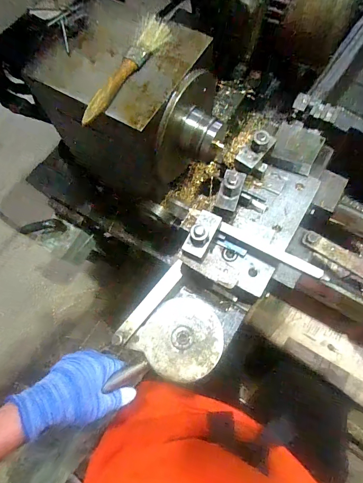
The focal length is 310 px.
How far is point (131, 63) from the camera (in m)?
0.34
